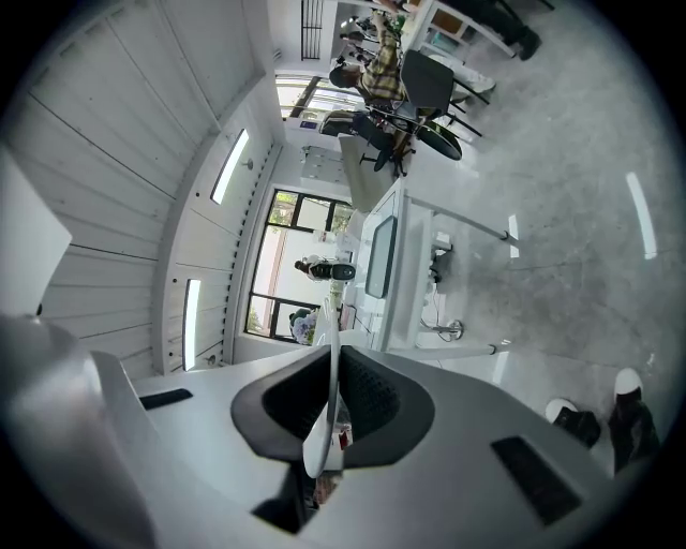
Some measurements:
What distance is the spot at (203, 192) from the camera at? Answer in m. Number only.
1.75
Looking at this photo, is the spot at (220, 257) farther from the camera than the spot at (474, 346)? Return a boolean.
true
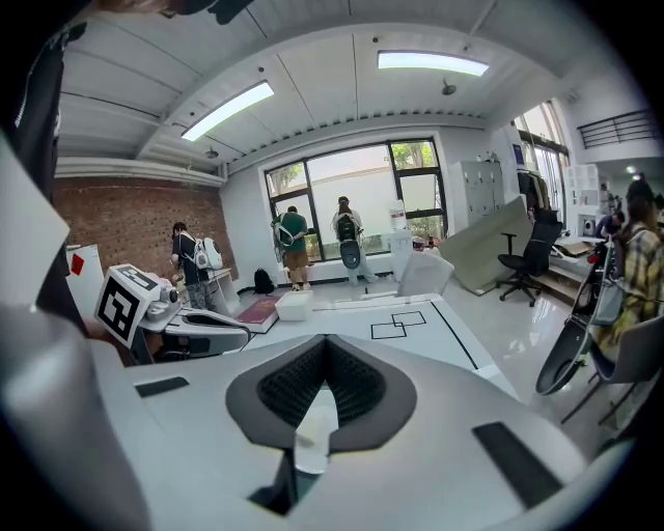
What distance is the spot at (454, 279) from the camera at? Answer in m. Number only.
2.05
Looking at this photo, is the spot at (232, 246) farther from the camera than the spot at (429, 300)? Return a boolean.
true
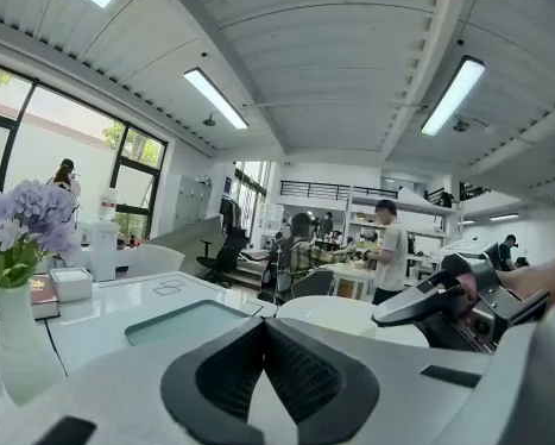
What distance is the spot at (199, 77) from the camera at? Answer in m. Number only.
1.48
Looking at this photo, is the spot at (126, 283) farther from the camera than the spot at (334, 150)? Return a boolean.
false
